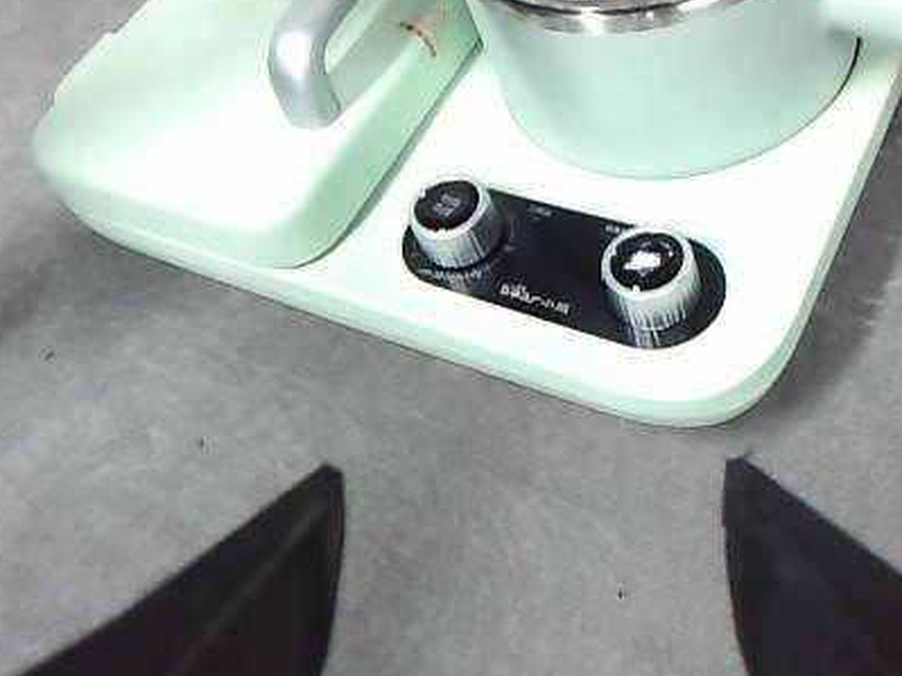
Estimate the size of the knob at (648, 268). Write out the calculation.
Real span ≈ 3.7 cm
Endpoints: (639, 229), (663, 328)
Span in pixels = √((663 − 639)² + (328 − 229)²) = 102 px
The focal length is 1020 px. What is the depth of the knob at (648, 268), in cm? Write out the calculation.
Distance from the camera = focal length × real span / span in pixels = 1020 × 3.7 / 102 = 37.0 cm
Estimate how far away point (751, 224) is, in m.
0.377
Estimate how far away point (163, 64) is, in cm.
47.1
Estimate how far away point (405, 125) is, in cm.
43.5
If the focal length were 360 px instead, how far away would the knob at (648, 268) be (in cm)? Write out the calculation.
Distance from the camera = focal length × real span / span in pixels = 360 × 3.7 / 102 = 13.1 cm
